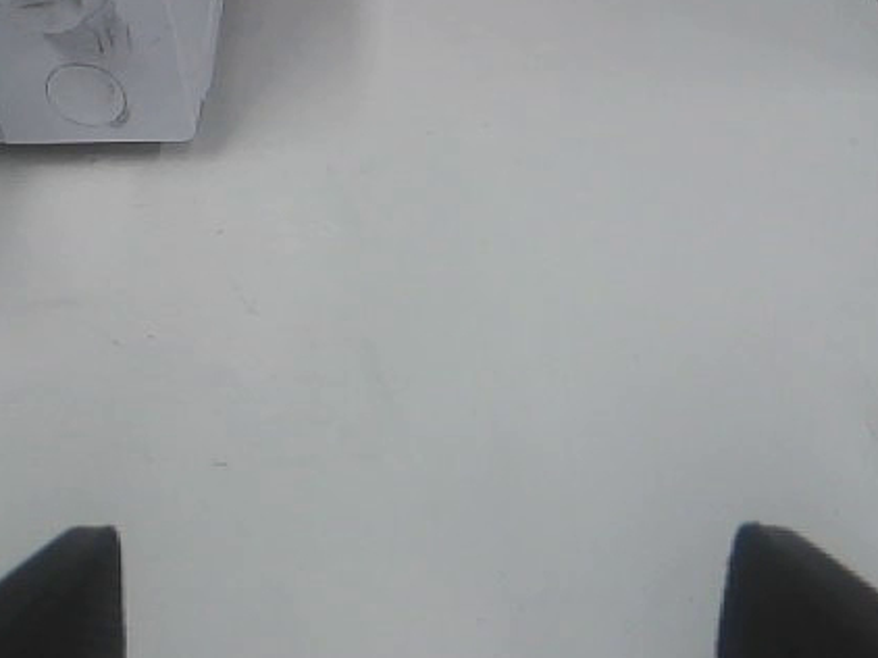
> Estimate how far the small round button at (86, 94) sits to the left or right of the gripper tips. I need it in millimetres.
left 151 mm
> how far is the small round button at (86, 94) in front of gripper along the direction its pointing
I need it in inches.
15.7 in
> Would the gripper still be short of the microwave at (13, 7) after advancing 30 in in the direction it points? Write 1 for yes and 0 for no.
0
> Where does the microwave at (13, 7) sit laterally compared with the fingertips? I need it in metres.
left 0.163 m
